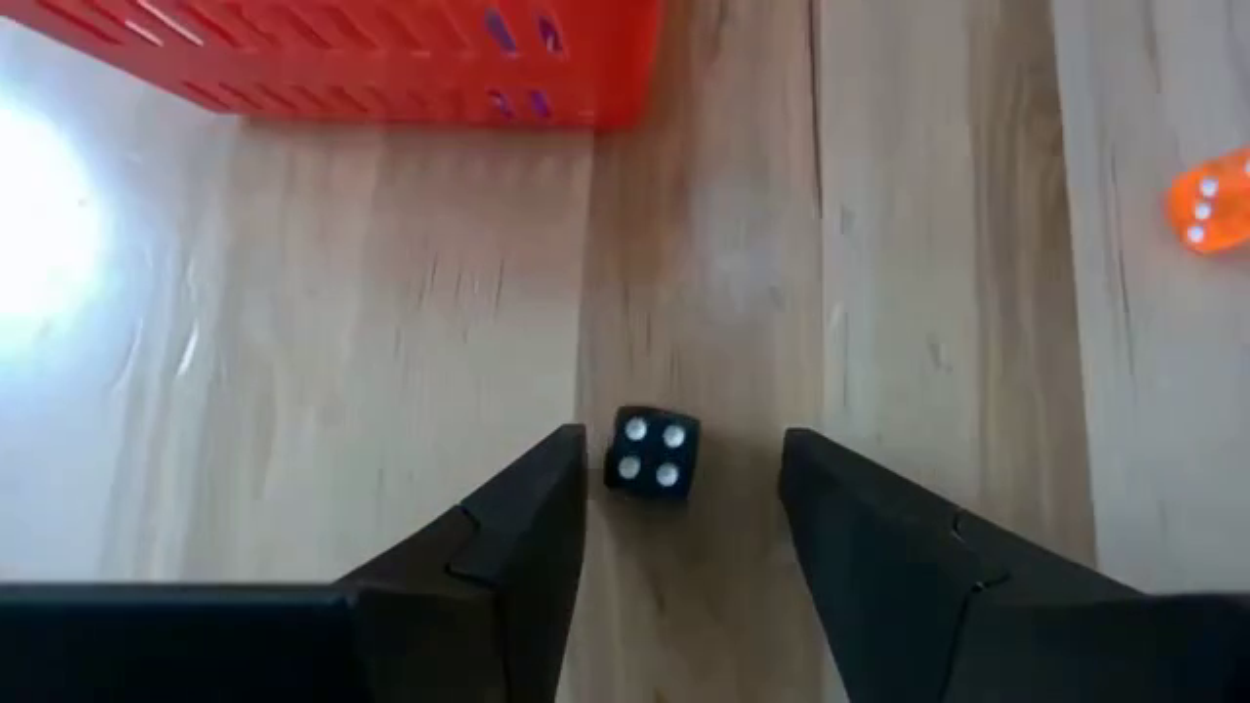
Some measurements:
> How far is the orange die near (x=1209, y=202) from where the picture was taken?
[a] 22.3 centimetres [b] 10.4 centimetres
[b]
> the black die near (x=651, y=454) broader than 3 centimetres
[a] No [b] Yes
[a]
